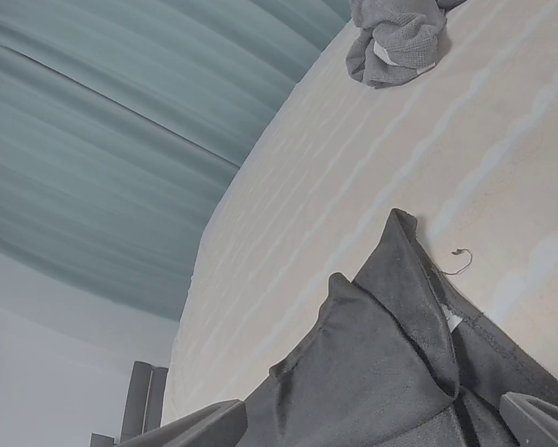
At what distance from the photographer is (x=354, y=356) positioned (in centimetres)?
18.0

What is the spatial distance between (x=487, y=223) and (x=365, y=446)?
0.159 metres

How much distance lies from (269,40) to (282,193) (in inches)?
44.76

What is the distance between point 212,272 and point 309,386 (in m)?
0.666

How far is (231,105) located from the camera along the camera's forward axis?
149.3cm

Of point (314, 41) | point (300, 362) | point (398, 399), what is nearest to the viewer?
point (398, 399)

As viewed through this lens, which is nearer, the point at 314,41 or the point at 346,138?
the point at 346,138

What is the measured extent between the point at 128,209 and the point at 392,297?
6.493ft

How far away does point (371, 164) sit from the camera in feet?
0.963

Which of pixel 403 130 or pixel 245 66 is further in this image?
pixel 245 66

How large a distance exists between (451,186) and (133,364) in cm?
262.0

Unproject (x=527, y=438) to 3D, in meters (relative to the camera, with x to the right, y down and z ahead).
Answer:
(0.067, 0.061, 0.044)

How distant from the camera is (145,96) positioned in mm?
1458

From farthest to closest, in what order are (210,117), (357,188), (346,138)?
1. (210,117)
2. (346,138)
3. (357,188)

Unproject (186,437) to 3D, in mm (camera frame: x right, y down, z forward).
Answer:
(-28, 54, 63)

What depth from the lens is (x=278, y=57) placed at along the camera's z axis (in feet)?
4.428

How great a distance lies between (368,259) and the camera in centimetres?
21.3

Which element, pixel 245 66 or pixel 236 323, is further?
pixel 245 66

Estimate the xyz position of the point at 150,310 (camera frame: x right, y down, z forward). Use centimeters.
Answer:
(-116.5, 71.9, 240.9)

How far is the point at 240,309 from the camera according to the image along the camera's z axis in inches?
18.57

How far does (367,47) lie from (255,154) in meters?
0.785

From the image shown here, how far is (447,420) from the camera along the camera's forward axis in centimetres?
9.7

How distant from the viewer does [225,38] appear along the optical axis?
1.307m
